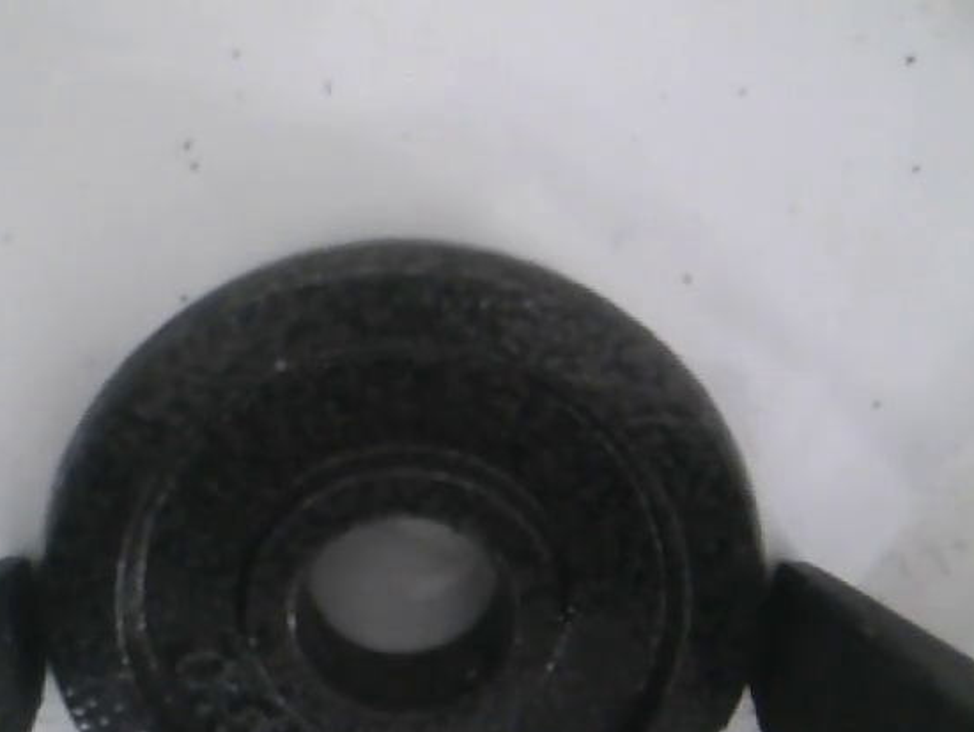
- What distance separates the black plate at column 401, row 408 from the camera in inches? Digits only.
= 4.0
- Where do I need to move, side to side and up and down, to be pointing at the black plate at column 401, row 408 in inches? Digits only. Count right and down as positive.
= (0.0, -1.3)
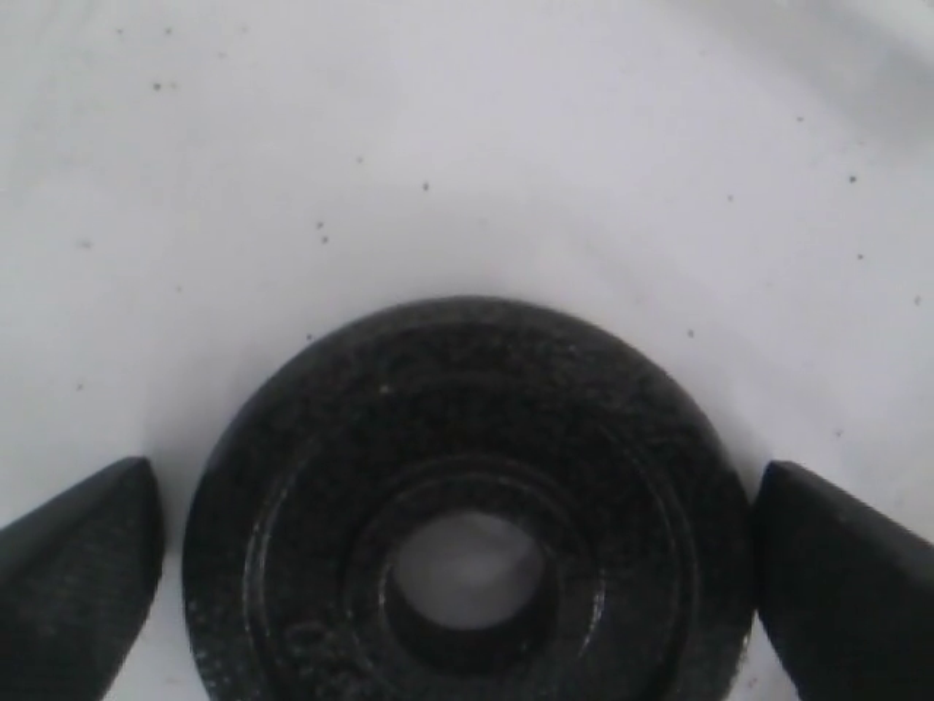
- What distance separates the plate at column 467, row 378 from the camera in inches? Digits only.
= 4.1
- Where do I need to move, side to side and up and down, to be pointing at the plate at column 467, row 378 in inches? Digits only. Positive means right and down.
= (0.0, -1.1)
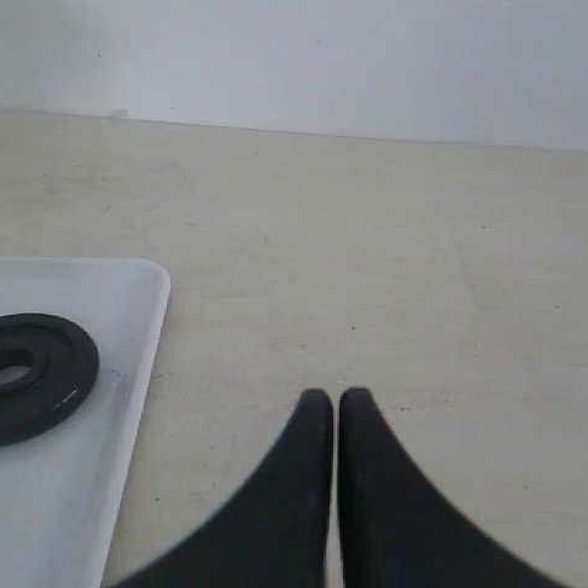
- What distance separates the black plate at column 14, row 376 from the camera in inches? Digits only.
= 13.6
